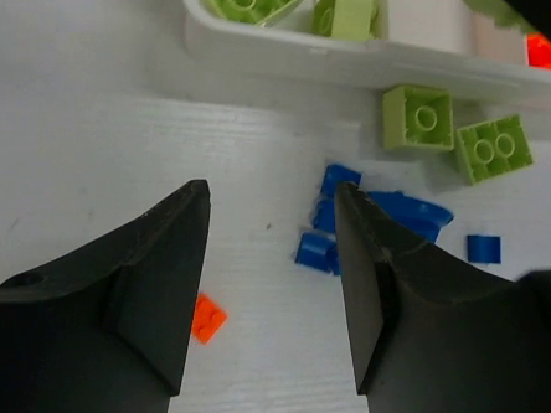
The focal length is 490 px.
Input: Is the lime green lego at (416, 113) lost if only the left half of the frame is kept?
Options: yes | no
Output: yes
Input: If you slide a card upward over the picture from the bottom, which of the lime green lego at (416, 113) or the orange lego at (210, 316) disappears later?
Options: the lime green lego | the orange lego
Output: the lime green lego
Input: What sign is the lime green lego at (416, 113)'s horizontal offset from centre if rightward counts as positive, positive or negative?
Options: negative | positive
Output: positive
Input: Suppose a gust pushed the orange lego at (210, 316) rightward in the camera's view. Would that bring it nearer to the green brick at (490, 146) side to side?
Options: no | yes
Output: yes
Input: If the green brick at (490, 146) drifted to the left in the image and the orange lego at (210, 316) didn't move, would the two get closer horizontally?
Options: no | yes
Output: yes
